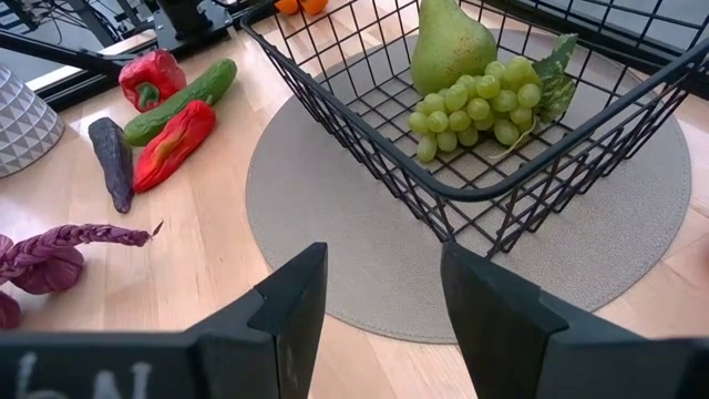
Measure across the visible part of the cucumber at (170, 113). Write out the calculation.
Real span ~ 16.1 cm
Edge pixels: (129, 142), (236, 68)
Apparent span = sqrt((236 - 129)**2 + (142 - 68)**2) = 130 px
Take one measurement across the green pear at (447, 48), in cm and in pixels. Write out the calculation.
Real span ~ 6.6 cm
Edge pixels: (415, 48), (496, 48)
Apparent span = 496 - 415 = 81 px
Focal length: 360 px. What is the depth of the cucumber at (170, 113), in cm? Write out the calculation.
Depth = focal length * real span / apparent span = 360 * 16.1 / 130 = 44.6 cm
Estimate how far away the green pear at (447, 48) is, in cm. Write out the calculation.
Depth = focal length * real span / apparent span = 360 * 6.6 / 81 = 29.3 cm
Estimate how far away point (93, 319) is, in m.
0.285
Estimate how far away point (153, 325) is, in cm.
26.9
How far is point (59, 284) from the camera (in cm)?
30.2
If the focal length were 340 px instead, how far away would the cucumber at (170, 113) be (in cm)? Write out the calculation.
Depth = focal length * real span / apparent span = 340 * 16.1 / 130 = 42.1 cm
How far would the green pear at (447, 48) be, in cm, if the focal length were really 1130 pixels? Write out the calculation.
Depth = focal length * real span / apparent span = 1130 * 6.6 / 81 = 92.1 cm
